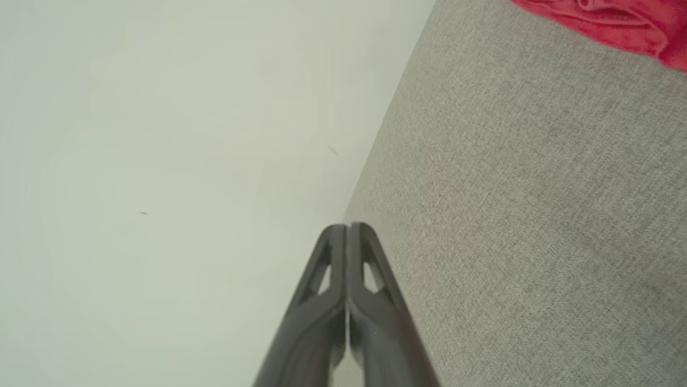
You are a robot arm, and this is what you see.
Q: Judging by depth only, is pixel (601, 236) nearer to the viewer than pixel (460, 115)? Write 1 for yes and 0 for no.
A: 1
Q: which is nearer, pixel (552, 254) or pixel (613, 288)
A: pixel (613, 288)
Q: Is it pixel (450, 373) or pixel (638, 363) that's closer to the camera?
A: pixel (638, 363)
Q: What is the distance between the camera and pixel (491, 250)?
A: 23.9 centimeters
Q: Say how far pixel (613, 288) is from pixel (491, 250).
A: 7.9 centimeters
